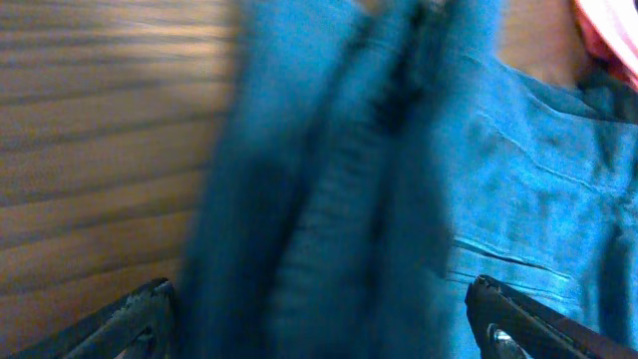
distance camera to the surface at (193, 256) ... 103 millimetres
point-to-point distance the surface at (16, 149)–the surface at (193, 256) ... 54 millimetres
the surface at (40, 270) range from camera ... 84 millimetres
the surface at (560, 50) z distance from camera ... 253 millimetres
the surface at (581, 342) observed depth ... 60 millimetres
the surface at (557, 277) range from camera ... 193 millimetres
